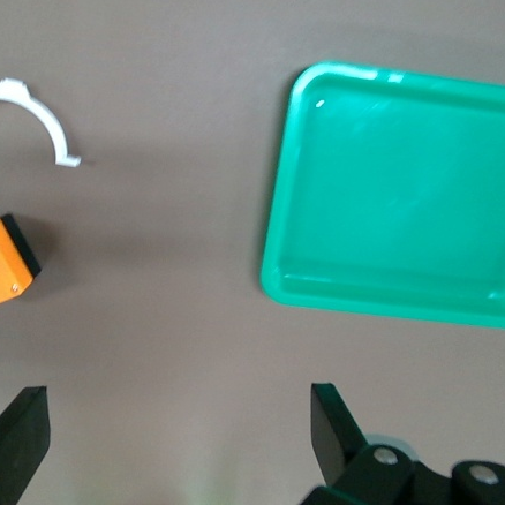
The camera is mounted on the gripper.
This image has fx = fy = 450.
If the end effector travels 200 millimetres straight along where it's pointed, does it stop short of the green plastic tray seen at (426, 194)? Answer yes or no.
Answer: Yes.
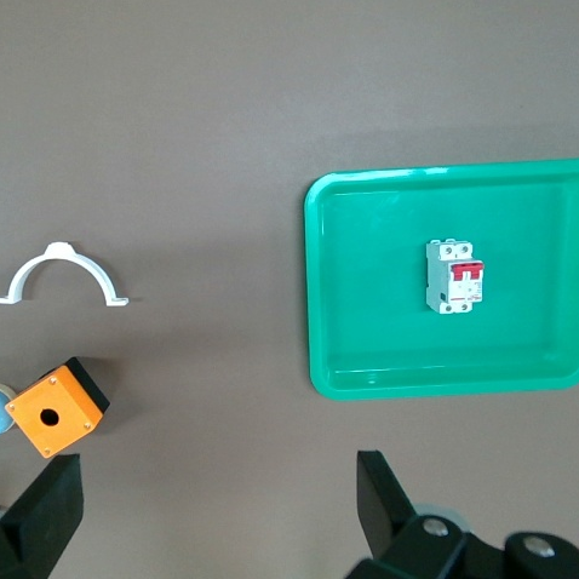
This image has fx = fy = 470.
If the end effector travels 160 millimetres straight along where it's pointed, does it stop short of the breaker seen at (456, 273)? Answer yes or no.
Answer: Yes.
